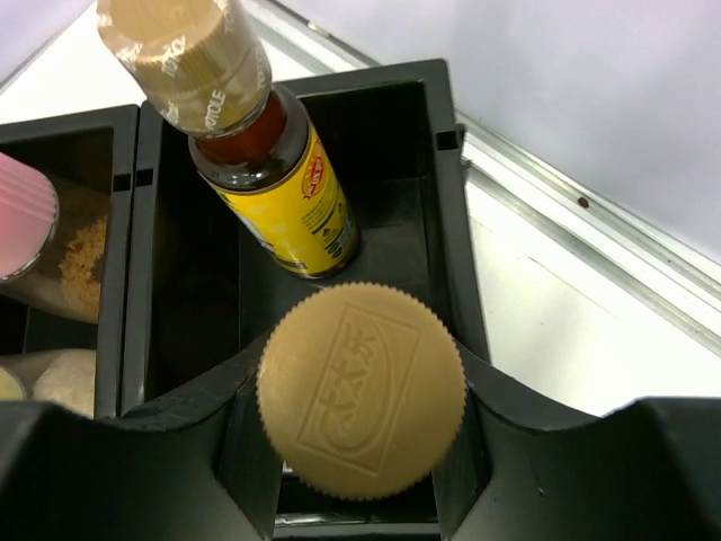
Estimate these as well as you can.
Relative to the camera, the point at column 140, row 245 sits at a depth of 0.158 m.
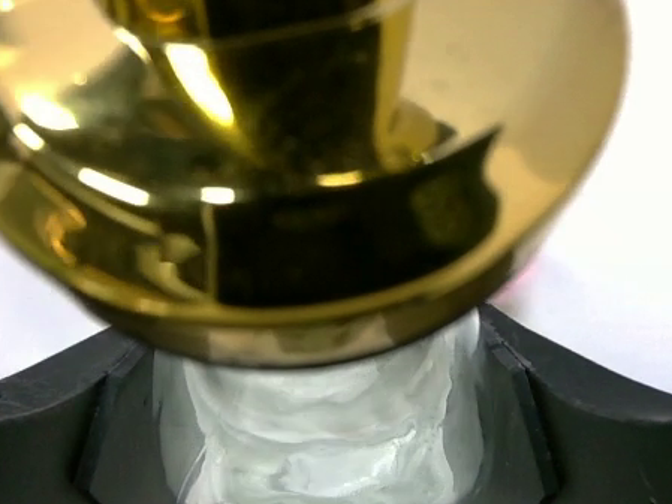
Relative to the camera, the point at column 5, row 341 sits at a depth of 0.462 m.
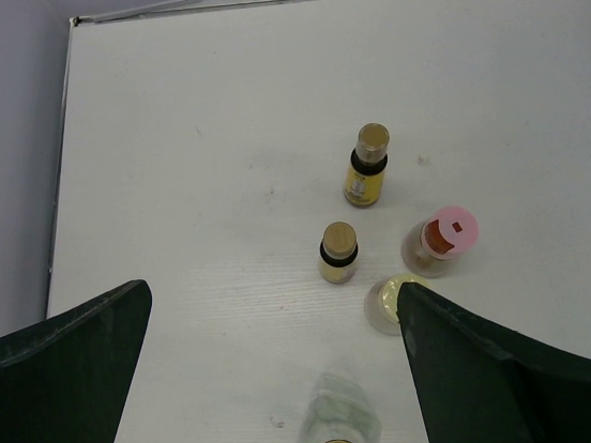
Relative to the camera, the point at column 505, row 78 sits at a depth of 0.549 m.
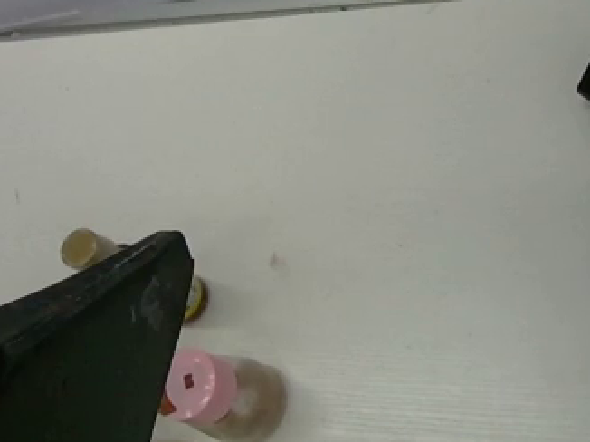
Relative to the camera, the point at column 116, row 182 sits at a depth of 0.712 m.
